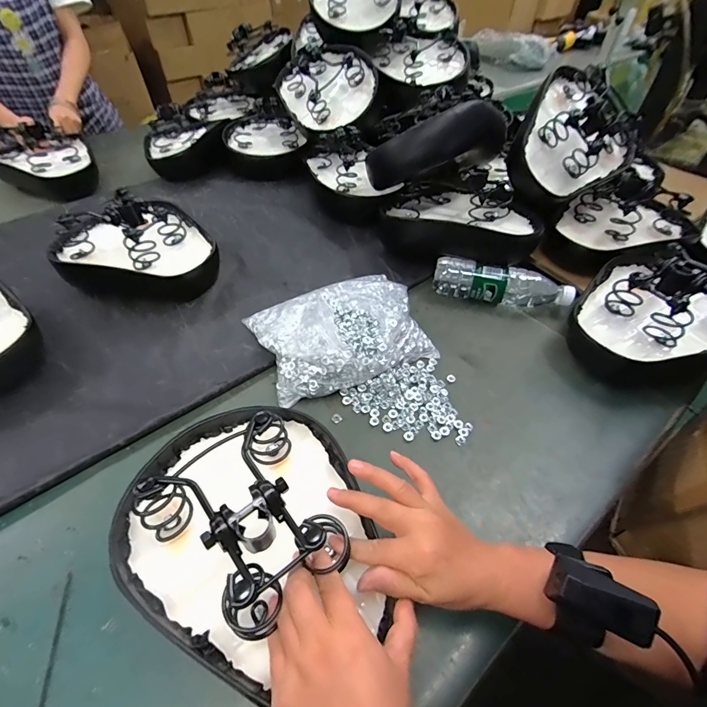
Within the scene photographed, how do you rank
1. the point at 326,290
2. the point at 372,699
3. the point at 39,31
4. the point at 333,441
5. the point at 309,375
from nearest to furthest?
the point at 372,699 → the point at 333,441 → the point at 309,375 → the point at 326,290 → the point at 39,31

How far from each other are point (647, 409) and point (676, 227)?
1.233 ft

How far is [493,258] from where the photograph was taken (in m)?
0.635

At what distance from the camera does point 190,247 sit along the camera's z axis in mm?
652

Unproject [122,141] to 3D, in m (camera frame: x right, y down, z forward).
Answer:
(-0.754, -0.692, 1.234)

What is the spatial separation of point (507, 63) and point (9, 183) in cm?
203.9

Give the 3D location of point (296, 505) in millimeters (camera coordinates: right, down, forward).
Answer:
(-58, 156, 388)

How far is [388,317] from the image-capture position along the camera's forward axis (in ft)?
1.811

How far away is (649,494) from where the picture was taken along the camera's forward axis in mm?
528

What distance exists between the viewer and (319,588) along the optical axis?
30.4cm

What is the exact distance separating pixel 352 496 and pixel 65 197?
1.004 m

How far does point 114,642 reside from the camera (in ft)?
1.150

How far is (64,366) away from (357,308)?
1.410 feet

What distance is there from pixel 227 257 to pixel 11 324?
1.089 feet

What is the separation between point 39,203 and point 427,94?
0.924 m

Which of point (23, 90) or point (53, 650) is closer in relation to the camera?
point (53, 650)

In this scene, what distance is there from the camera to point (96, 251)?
63.9 cm

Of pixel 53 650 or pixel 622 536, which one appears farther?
pixel 622 536

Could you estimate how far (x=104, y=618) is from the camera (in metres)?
0.363

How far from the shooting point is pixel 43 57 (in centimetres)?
98.4

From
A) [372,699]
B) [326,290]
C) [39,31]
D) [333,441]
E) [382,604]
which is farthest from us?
[39,31]

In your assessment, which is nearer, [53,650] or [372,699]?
[372,699]

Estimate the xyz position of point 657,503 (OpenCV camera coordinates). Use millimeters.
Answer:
(401, 198, 500)
